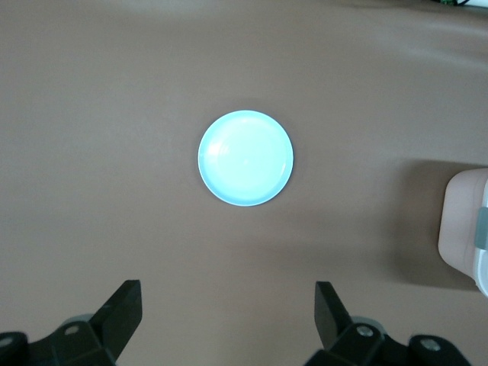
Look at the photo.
the light blue plate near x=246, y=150 vertical misalignment, end effector frame: 95 mm up.
the light blue plate lateral displacement from the gripper axis: 10 mm right.
forward gap from the fingertips along the gripper's axis to the light blue plate: 433 mm.
